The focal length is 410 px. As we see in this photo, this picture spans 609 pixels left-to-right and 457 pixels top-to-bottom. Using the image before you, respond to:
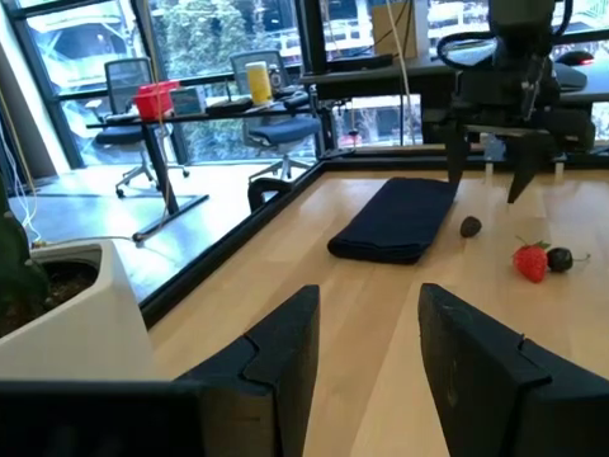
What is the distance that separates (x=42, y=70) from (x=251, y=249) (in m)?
4.350

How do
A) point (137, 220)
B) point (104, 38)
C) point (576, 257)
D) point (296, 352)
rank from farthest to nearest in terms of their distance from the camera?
point (104, 38), point (137, 220), point (576, 257), point (296, 352)

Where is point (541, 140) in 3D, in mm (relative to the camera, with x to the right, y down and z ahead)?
(247, -92, 411)

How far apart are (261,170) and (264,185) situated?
2.814 meters

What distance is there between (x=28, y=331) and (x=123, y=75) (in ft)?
11.946

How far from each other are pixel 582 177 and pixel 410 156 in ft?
0.956

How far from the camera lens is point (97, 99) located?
381.4 centimetres

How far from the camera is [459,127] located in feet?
1.555

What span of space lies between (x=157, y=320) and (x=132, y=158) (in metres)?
3.889

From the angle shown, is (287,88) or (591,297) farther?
(287,88)

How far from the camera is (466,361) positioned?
7.3 centimetres

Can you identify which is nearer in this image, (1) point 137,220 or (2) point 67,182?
(1) point 137,220

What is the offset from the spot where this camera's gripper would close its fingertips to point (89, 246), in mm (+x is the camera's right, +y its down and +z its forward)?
(-157, -8, 168)

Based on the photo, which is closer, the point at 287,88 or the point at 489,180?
the point at 489,180

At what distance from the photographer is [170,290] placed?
0.457 m

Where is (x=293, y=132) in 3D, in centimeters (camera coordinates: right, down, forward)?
(-7.0, -67.0, 289.8)

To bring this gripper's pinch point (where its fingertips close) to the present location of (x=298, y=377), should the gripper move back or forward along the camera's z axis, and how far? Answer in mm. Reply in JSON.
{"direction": "back", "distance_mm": 32}

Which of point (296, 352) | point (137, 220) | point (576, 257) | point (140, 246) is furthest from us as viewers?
point (137, 220)

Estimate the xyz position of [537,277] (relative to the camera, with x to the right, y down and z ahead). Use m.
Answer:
(0.226, 0.047, 0.381)

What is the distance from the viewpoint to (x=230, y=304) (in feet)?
1.432

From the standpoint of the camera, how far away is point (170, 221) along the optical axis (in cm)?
292.0

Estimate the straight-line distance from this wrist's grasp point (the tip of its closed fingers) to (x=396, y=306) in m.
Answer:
0.294

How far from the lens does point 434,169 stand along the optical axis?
72.8 centimetres

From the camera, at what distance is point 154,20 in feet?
11.166

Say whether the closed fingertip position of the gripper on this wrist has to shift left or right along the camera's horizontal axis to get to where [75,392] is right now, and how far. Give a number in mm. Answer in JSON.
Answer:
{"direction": "left", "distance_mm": 38}

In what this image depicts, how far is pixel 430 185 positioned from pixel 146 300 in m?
0.416

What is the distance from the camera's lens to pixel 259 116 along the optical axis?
1.986 meters
